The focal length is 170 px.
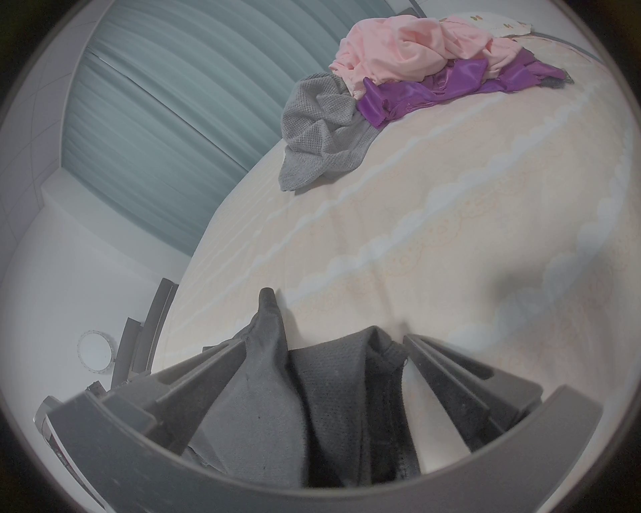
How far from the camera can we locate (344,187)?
0.572ft

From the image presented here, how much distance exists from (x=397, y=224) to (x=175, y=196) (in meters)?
2.147

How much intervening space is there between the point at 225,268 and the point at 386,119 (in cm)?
36.1

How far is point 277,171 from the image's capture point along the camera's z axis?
16.49 inches

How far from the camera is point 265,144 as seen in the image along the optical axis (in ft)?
3.870

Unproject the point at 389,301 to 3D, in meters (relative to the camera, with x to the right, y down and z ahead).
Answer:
(0.038, 0.025, 0.090)

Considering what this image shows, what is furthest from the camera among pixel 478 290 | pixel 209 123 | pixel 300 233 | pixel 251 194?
pixel 209 123

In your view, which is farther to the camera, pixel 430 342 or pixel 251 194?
pixel 251 194

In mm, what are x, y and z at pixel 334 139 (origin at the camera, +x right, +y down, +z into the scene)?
(16, -139, 181)

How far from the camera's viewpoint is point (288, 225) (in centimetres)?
21.2

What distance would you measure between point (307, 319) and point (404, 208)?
4.12 inches

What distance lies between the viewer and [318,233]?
16.1 centimetres

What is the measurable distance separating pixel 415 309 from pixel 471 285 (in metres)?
0.030

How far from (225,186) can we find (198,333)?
5.103 feet

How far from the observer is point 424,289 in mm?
80

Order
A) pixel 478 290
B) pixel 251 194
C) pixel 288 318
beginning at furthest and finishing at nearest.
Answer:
pixel 251 194
pixel 288 318
pixel 478 290

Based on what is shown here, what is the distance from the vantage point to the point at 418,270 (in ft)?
0.285

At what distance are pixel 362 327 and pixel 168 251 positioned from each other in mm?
2834

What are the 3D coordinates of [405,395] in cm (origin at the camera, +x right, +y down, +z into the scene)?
(3.9, 6.3, 6.1)

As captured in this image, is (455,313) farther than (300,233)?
No

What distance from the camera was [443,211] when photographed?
91 mm

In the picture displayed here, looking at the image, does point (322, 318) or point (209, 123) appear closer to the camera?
point (322, 318)

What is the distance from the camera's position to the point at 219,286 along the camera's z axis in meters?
0.283
